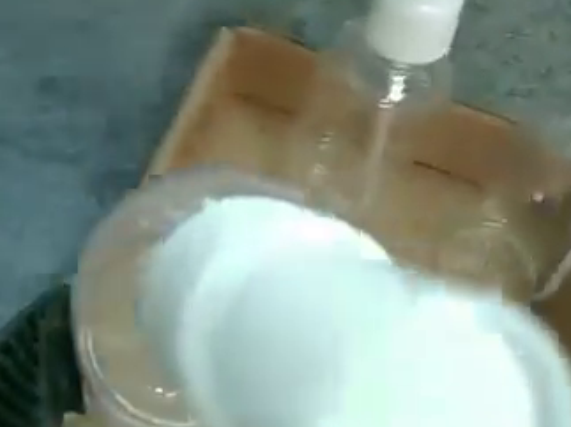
Prompt: How far off is the box near (264, 78) from whoever took this picture?
a: 30.4 centimeters b: 142.4 centimeters c: 65.8 centimeters
Response: a

Prompt: What is the distance between the camera and the spot at pixel (388, 27)?
a: 8.3 centimeters b: 13.2 centimeters c: 32.7 centimeters d: 20.8 centimeters
Response: d

Prompt: what is distance of the spot at pixel (465, 172) to the camera
a: 13.2 centimeters b: 31.1 centimeters c: 8.6 centimeters d: 20.3 centimeters
Response: b

Prompt: distance from the box near (264, 78) to the spot at pixel (391, 235)?
a: 5.0 centimeters b: 7.7 centimeters c: 3.2 centimeters
Response: b

Prompt: Tell me the distance from the viewpoint to the spot at pixel (227, 97).
a: 44.7 centimeters b: 31.3 centimeters
Response: b

Prompt: Tell me the distance from the viewpoint to the spot at pixel (71, 154).
a: 30.1 centimeters b: 19.9 centimeters c: 45.4 centimeters d: 13.1 centimeters
Response: a

